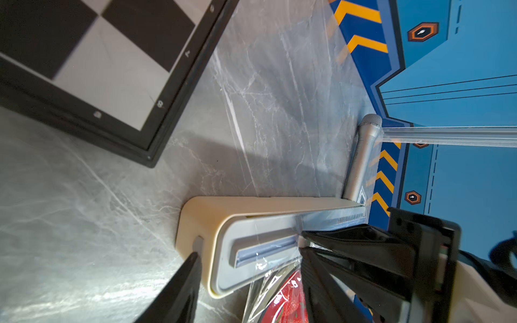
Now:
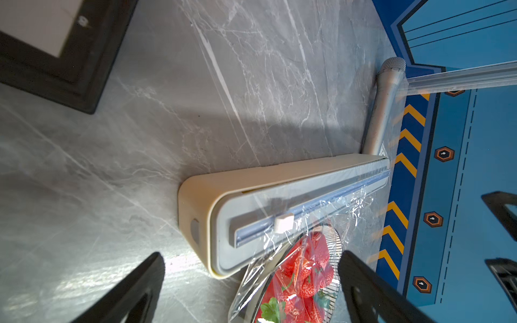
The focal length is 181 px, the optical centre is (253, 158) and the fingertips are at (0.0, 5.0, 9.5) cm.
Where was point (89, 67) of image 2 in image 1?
[159, 137]
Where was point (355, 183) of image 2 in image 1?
[337, 224]
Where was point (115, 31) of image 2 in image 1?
[179, 108]
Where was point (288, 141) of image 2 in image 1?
[285, 182]
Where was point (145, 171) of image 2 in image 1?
[169, 208]
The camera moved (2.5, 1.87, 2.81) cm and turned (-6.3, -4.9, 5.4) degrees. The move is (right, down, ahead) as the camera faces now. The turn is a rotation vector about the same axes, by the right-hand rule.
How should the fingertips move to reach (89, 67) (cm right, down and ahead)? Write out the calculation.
Same point in image 1: (159, 137)
Lens distortion: small
With the camera's turn undone = (159, 137) rotated by (6.3, 4.9, -5.4) degrees = (174, 126)
Shift in x = 174 - 89 = 85 px
Pixels from centre = 174 - 253 = -79 px
Depth = (focal length * move right - pixels from centre * move ahead) / shift = (181 * 2.5 - (-79) * 2.81) / 85 = (452.5 - (-221.99)) / 85 = 674.49 / 85 = 7.9 cm
Right of the camera: about -7.2 cm
Down from the camera: about -3.8 cm
From the fingertips = (right, down, depth) - fingertips = (-7.2, -3.8, 7.9) - (0.0, 5.0, 9.5) = (-7.2, -8.8, -1.6) cm
Between the fingers? no
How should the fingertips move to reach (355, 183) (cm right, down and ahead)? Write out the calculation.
Same point in image 1: (337, 224)
Lens distortion: small, but non-square pixels can throw off triangulation
Estimated depth: about 23.2 cm
Right of the camera: about 13.2 cm
Down from the camera: about 2.9 cm
From the fingertips = (right, down, depth) - fingertips = (13.2, 2.9, 23.2) - (0.0, 5.0, 9.5) = (13.2, -2.1, 13.7) cm
Between the fingers? no
